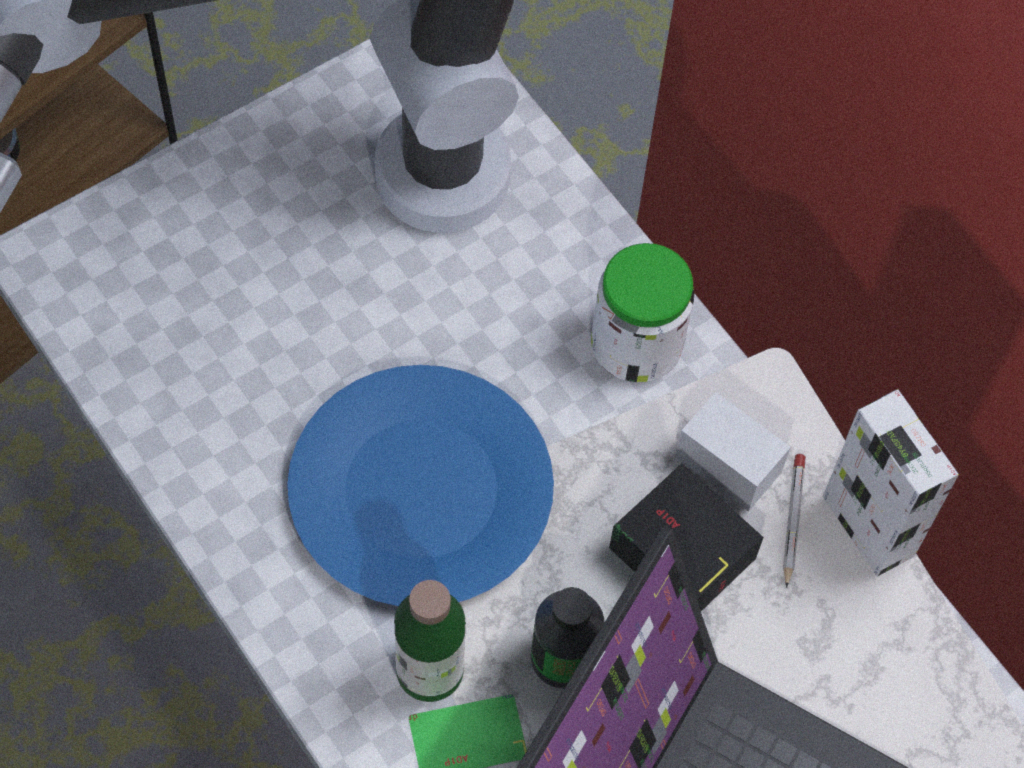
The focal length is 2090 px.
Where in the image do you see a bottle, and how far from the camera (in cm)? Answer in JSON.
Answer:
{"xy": [429, 642], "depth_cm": 155.8}

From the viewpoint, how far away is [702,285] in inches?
103.04

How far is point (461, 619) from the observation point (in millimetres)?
1573

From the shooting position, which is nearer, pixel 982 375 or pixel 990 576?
pixel 982 375

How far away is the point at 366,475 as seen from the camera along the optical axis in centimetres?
174.6

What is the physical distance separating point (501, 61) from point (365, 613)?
1.522ft

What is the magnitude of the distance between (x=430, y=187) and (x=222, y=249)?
0.628ft

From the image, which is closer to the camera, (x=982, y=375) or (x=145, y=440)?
(x=145, y=440)

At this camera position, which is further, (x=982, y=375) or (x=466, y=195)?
(x=982, y=375)

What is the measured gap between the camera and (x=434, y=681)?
5.313 feet

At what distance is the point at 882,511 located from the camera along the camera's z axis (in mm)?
1654

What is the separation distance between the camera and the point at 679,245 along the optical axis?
2614 mm

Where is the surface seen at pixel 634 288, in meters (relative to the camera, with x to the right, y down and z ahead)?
(0.100, -0.078, 1.714)

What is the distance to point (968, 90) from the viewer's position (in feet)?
6.16

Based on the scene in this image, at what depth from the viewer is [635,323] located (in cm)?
171.0

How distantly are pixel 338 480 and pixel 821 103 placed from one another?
697mm

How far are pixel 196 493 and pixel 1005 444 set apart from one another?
0.88m

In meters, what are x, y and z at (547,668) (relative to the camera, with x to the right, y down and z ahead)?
(0.028, 0.223, 1.643)

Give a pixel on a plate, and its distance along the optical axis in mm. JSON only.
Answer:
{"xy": [420, 483], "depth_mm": 1745}
